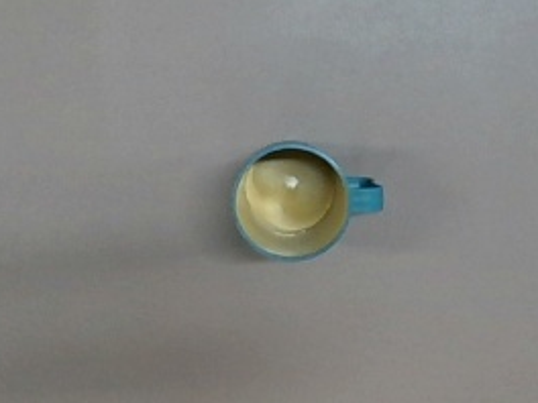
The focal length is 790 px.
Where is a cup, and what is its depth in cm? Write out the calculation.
Position in the image: (294, 198)
Edges: (241, 173), (343, 232)
Size in pixels = √((343 - 241)² + (232 - 173)²) = 118 px
Physical size ≈ 9.5 cm
Depth = focal length · physical size / size in pixels = 790 · 9.5 / 118 = 63.6 cm
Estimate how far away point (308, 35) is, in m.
0.61
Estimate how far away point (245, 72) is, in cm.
61.8
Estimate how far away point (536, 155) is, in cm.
62.8
